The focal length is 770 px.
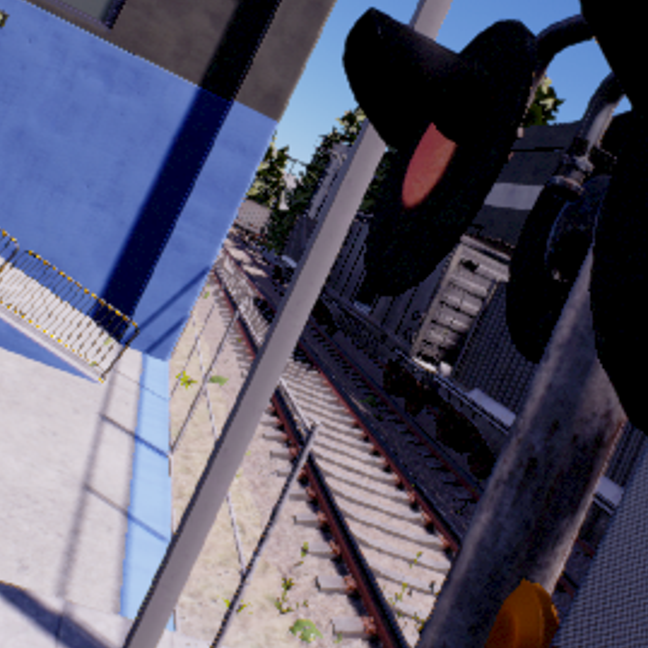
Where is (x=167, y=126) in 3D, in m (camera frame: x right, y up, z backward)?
(-2.98, 3.86, -14.59)

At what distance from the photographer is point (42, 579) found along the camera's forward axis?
6450 millimetres

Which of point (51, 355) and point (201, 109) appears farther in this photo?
point (201, 109)

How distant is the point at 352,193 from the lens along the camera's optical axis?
16.8 feet

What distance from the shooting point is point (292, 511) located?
33.5 feet

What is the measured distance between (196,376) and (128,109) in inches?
206

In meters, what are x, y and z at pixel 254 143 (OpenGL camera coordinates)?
(-1.31, 3.52, -14.50)

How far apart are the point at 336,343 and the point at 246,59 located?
13964 mm

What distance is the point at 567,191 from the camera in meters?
1.97

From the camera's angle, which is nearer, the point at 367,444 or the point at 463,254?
the point at 367,444

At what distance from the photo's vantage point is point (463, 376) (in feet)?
57.5

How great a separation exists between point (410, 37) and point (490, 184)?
0.41 meters

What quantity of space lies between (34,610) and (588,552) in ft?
37.3

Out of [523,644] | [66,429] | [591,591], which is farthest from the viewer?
[66,429]

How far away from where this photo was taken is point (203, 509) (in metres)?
5.36

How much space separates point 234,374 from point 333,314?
1198cm

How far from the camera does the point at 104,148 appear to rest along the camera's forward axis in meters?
14.5

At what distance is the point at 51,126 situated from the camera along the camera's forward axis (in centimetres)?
1419

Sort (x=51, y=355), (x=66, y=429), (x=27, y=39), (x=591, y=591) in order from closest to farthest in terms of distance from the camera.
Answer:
1. (x=591, y=591)
2. (x=66, y=429)
3. (x=51, y=355)
4. (x=27, y=39)

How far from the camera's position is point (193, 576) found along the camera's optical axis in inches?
301

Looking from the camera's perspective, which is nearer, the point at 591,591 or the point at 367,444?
the point at 591,591

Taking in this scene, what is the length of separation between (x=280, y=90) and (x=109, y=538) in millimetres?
9471

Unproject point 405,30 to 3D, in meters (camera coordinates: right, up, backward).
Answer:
(0.19, 0.69, -1.71)
